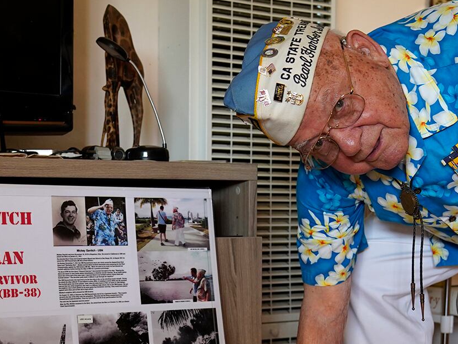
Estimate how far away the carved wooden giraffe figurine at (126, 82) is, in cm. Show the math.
Endpoints: (113, 5), (111, 147)
Actual span ≈ 27.7 cm
Apparent span = √((113 - 111)² + (147 - 5)²) = 142 px
Focal length ≈ 830 px
Distance = focal length × actual span / apparent span = 830 × 27.7 / 142 = 161.9 cm
